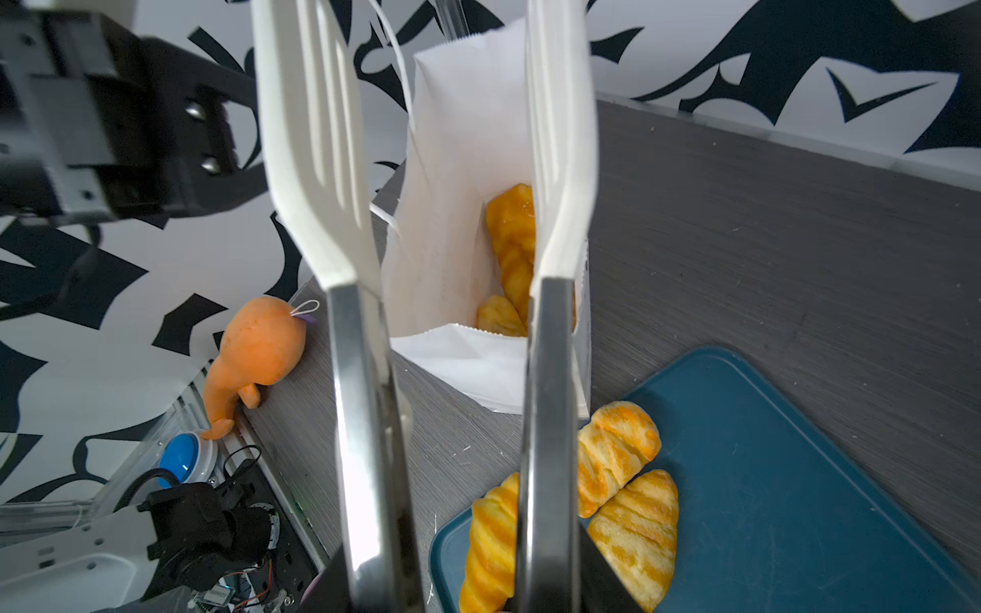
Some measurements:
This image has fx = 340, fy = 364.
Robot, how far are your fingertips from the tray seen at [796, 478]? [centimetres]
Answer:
approximately 36.0 centimetres
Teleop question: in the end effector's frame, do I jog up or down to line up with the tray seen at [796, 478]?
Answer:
down
